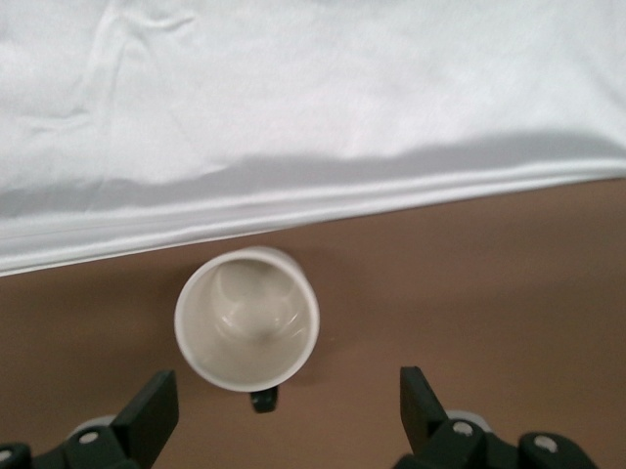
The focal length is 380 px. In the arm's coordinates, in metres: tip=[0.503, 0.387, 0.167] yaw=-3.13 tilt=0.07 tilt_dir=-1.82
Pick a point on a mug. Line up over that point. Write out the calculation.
Mug: pixel (246, 319)
Going straight down, the gripper lands at: (297, 297)
Offset right in the image ≈ -0.044 m
Offset up in the image ≈ -0.018 m
Image right, in the arm's axes = (cos(yaw), sin(yaw)) = (cos(-3.13), sin(-3.13)) = (-1.000, -0.012)
Image up, in the arm's axes = (-sin(yaw), cos(yaw)) = (0.012, -1.000)
Move = offset right * image right + offset up * image up = -0.044 * (-1.000, -0.012) + (-0.018) * (0.012, -1.000) = (0.044, 0.019) m
Target = tip + move = (0.503, 0.387) + (0.044, 0.019) = (0.547, 0.406) m
Distance to move = sqrt(0.044^2 + 0.019^2) = 0.048 m
Lined up to begin with (within 0.02 m)? 0.048 >= 0.02, so no
